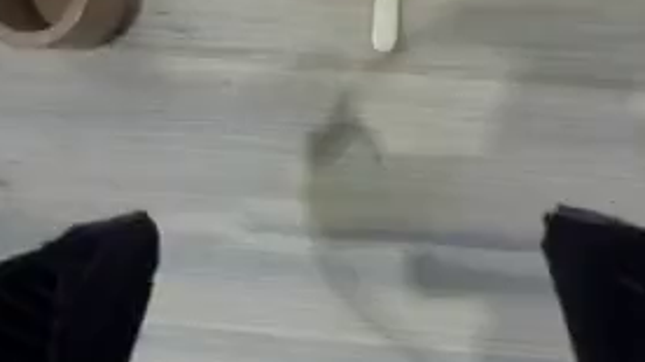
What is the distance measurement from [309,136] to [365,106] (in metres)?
0.03

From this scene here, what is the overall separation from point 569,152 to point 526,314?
0.290 feet

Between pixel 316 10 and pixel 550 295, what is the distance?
0.19 metres

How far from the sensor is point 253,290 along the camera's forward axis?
1.515 ft

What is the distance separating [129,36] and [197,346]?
17.1 centimetres

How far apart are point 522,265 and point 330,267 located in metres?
0.10

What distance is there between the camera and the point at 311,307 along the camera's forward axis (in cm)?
46.1

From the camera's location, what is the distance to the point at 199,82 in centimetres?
44.8

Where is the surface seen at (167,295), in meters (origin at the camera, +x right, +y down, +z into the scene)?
(-0.084, 0.062, 0.466)

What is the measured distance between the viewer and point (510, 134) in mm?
440

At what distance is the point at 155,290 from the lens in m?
0.46

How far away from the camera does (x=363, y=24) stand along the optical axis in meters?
0.44

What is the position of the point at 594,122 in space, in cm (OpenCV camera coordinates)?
(14.0, -3.0, 43.5)

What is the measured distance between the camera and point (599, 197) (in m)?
0.44

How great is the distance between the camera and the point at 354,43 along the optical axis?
43.9 centimetres

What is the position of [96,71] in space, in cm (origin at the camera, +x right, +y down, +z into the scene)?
(-11.8, -5.8, 45.2)

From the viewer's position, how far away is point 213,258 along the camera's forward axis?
1.512 ft

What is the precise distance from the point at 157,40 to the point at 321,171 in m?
0.11
